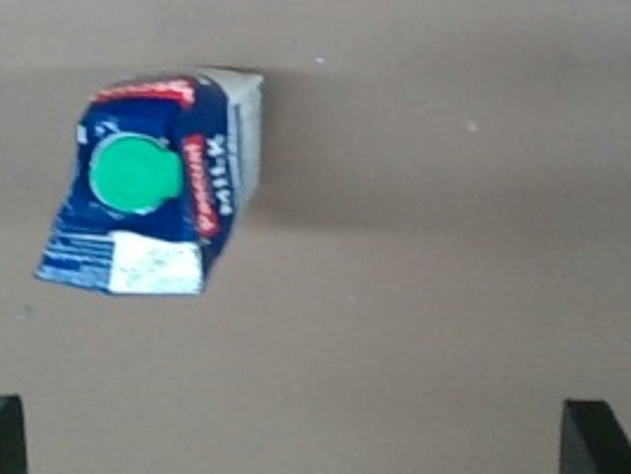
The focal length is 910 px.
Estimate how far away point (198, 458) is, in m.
0.608
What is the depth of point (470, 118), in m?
0.569
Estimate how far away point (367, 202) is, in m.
0.578
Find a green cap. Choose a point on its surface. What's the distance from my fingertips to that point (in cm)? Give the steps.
Where the fingertips would meet: pixel (292, 454), depth ≈ 16.4 cm
Green cap: pixel (137, 172), depth ≈ 37.3 cm
Ahead = object depth - fingertip depth = 37.3 - 16.4 = 20.9 cm
Right of the fingertips ≈ -7.7 cm
Down from the fingertips ≈ -3.7 cm
Straight-line distance = sqrt(ahead^2 + right^2 + down^2) = sqrt(20.9^2 + (-7.7)^2 + (-3.7)^2) = 22.6 cm
